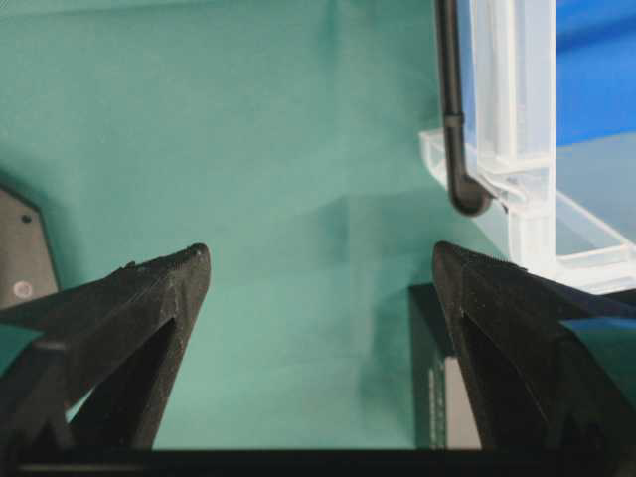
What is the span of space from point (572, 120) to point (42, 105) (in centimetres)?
30.4

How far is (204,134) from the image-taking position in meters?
0.369

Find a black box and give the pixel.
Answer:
(437, 397)

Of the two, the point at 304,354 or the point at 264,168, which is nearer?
the point at 264,168

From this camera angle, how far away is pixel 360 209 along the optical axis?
39.9cm

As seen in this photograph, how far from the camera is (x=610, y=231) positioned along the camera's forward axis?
27.9 cm

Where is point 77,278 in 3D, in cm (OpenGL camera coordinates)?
(-14.3, -2.8, -39.4)

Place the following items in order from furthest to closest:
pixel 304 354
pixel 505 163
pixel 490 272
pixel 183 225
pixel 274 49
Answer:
pixel 304 354 > pixel 183 225 > pixel 274 49 > pixel 505 163 > pixel 490 272

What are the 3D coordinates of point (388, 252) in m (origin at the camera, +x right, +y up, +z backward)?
(0.053, -0.013, -0.413)

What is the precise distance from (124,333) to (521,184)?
0.172 m

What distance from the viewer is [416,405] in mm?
449

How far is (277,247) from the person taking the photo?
40.2 cm

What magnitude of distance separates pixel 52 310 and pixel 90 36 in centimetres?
27.3

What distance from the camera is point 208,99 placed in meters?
0.362

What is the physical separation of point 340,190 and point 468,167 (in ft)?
0.360

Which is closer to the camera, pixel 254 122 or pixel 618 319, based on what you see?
pixel 618 319

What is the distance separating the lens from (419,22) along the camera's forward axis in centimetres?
36.0

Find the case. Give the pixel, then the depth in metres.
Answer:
[517, 118], 0.226 metres

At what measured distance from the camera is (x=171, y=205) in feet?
1.257
